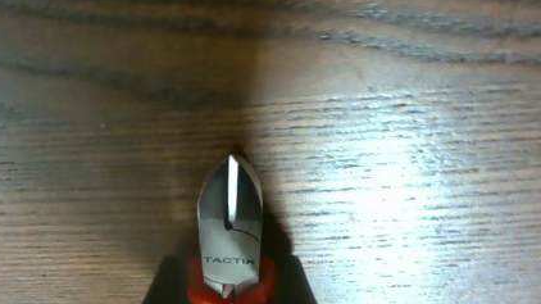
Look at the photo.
cutters position in the image: column 231, row 221
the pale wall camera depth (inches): pale wall not visible
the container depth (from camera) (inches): container not found
depth at point column 27, row 118 (inches): 3.0
